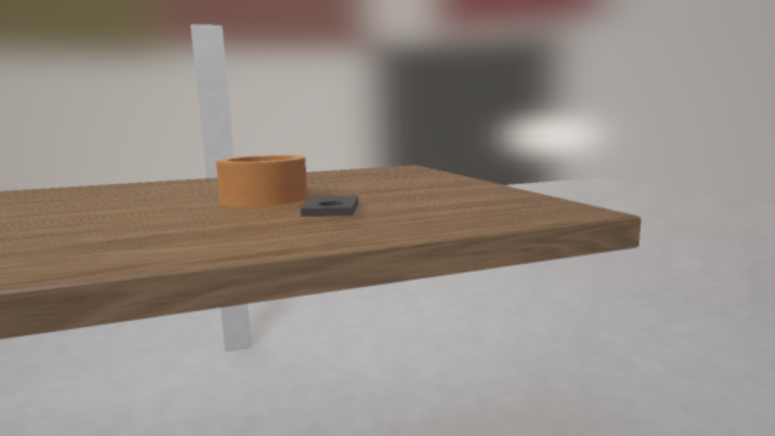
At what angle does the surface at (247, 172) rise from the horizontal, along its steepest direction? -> about 90 degrees
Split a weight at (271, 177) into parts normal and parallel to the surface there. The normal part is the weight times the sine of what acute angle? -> about 0 degrees
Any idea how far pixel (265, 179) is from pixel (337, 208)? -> about 10.6 centimetres
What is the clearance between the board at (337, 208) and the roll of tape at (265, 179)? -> about 2.7 centimetres
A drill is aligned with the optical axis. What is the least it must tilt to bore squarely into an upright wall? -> about 12 degrees
